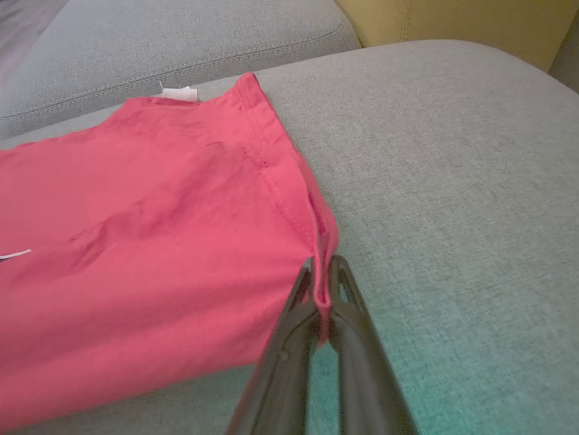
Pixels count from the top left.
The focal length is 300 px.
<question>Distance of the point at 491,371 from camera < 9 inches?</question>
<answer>Yes.</answer>
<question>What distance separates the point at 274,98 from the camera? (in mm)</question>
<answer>254 millimetres.</answer>
